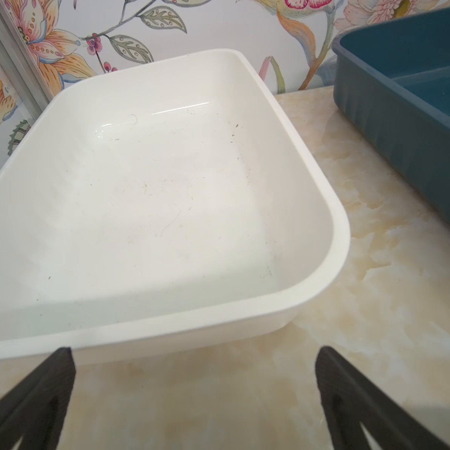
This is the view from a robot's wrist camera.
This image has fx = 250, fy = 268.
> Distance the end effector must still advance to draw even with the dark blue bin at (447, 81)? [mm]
281 mm
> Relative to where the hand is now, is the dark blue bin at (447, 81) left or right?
Right
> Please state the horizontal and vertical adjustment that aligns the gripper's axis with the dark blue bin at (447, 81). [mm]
Right: 306 mm and up: 89 mm
